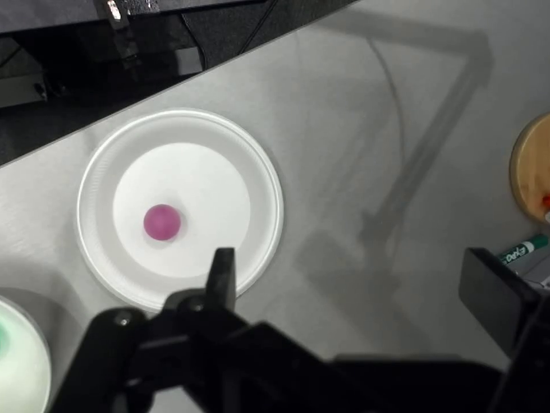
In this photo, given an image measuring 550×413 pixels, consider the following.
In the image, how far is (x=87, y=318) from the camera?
1.504ft

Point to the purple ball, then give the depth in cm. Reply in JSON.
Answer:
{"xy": [162, 221], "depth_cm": 43.6}

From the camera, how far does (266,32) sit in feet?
4.16

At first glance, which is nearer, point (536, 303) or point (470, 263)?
point (536, 303)

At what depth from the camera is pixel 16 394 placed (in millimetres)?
423

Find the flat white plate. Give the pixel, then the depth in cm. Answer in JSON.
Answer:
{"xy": [217, 178], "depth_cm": 47.9}

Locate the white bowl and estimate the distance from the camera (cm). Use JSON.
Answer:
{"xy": [20, 366], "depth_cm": 42.8}

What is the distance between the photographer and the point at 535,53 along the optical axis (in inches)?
22.91

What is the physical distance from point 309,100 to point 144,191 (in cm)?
22.1

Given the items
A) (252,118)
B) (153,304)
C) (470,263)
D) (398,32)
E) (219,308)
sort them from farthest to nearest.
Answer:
(398,32) → (252,118) → (153,304) → (470,263) → (219,308)

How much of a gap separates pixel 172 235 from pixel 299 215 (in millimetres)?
156

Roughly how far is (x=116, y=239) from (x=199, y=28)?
0.95 meters

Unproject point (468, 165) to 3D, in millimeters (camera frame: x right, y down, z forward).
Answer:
(259, -55, 569)

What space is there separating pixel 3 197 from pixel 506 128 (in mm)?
621

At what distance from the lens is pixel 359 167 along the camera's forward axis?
529mm

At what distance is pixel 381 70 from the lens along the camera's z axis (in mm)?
526

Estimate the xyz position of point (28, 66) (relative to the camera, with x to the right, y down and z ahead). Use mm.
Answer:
(-667, -378, 1125)

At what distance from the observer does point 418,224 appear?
555 millimetres

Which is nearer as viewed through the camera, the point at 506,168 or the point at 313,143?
the point at 313,143

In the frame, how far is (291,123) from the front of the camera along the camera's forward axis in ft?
1.65
